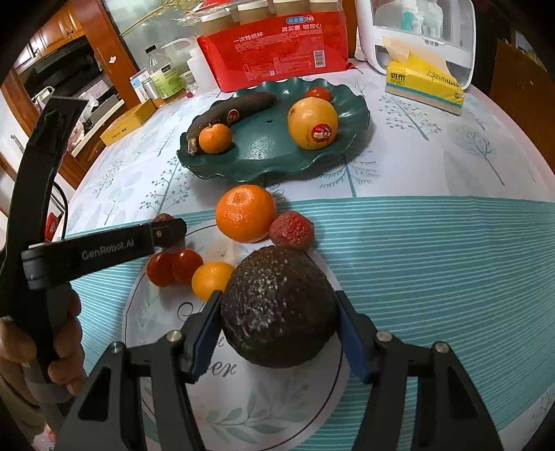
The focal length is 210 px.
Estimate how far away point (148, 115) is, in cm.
44.1
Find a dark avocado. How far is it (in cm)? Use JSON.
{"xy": [280, 314], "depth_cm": 8.3}
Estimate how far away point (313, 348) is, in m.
0.088
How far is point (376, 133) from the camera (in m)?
0.205
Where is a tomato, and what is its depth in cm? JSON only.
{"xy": [159, 266], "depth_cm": 15.0}
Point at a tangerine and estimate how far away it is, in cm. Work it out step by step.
Location: (245, 212)
Endpoints: (232, 239), (258, 186)
Span in the image = √((258 - 232)² + (239 - 186)²) = 59 px
Physical span ≈ 4.3 cm
Depth = focal length × physical span / span in the image = 210 × 4.3 / 59 = 15.3 cm
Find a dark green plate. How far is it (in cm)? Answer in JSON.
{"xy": [263, 146], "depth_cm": 22.0}
